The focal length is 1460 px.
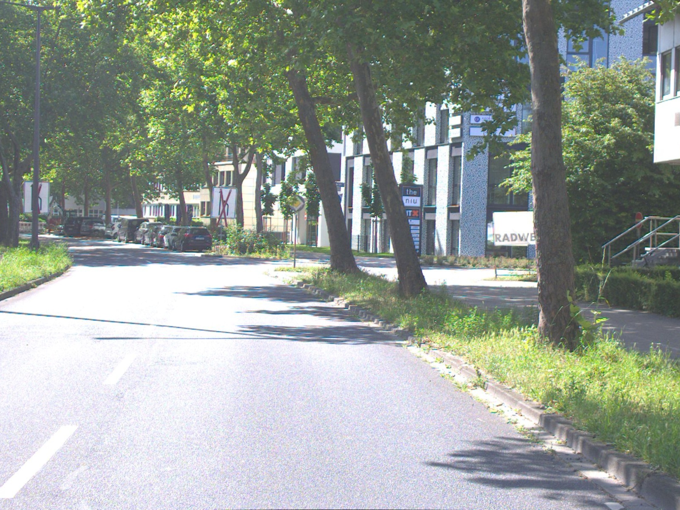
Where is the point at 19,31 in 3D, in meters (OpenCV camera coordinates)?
(-15.20, -10.52, 68.89)

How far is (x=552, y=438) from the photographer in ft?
36.4

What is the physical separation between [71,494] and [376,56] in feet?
70.9

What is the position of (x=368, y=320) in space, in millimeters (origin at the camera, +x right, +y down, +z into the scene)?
(488, 1129, 25162)

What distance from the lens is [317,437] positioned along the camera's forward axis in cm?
1110

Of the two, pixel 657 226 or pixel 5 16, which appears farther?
pixel 5 16

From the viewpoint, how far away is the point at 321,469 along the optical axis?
9552 mm

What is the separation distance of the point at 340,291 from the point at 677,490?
87.9ft

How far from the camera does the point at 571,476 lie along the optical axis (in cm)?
962

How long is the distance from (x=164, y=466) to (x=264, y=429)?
1824 mm

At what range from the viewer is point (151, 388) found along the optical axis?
1399cm

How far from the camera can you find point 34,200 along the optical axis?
74.5 meters

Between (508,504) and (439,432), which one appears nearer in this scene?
(508,504)

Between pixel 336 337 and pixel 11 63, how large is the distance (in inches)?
1957

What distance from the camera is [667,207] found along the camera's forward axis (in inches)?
2064

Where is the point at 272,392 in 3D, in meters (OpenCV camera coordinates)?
(-0.65, 1.31, 14.02)

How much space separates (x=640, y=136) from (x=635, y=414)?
135ft

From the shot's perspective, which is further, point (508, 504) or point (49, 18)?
point (49, 18)

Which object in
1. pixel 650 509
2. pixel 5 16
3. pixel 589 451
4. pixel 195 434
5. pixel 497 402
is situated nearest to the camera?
pixel 650 509

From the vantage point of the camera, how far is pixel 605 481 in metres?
9.26

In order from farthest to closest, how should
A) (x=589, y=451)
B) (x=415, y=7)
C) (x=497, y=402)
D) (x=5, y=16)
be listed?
(x=5, y=16), (x=415, y=7), (x=497, y=402), (x=589, y=451)

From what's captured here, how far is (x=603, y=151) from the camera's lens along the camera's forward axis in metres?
51.6

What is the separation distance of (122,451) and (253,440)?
1.21m
